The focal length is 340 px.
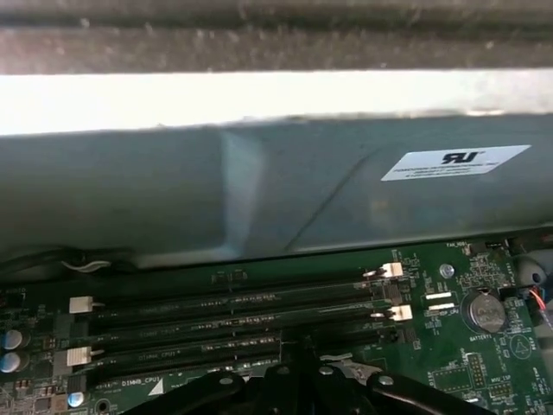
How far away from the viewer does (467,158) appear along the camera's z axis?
3.12 inches

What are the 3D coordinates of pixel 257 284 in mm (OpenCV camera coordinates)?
(-9, 37, 171)

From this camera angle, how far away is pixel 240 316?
165mm

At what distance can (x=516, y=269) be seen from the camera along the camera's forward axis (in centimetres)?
19.3

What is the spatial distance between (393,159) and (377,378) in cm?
6.8

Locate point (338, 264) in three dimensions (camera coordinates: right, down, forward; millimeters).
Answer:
(32, 28, 179)

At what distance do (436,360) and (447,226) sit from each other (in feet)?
0.23

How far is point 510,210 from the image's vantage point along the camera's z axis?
148 millimetres

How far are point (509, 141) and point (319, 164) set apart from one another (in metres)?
0.04

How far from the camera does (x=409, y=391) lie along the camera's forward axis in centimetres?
9.3

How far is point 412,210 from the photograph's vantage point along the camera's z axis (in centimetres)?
12.3

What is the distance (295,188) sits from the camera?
0.276 ft

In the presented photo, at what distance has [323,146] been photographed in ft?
0.21

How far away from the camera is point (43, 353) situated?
151 millimetres

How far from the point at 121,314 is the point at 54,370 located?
0.03m

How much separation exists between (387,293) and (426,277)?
0.093 ft

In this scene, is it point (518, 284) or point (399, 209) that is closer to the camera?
point (399, 209)

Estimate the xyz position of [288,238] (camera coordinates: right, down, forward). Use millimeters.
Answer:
(5, 11, 136)

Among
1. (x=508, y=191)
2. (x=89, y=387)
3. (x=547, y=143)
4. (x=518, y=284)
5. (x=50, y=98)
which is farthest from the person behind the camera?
(x=518, y=284)

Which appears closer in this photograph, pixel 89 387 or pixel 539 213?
pixel 89 387

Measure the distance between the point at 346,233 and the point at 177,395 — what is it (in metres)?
0.09

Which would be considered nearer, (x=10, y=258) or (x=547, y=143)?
(x=547, y=143)

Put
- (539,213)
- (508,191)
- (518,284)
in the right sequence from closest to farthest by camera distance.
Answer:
1. (508,191)
2. (539,213)
3. (518,284)
